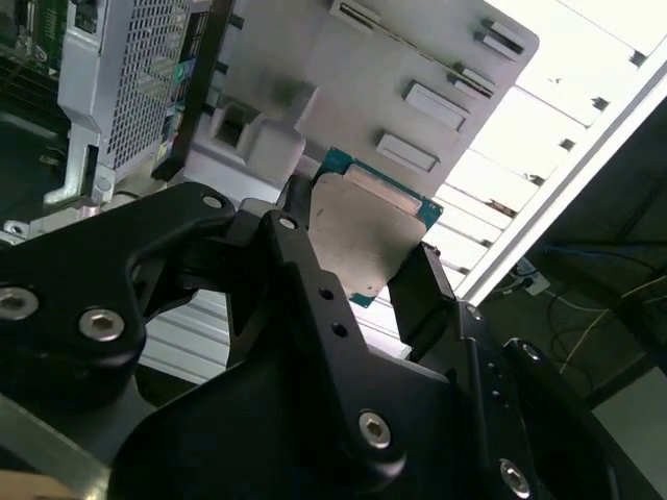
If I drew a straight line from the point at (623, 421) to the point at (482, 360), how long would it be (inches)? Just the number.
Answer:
78.7
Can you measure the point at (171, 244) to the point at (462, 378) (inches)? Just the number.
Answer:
2.8
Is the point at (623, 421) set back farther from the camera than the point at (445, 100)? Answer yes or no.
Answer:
yes
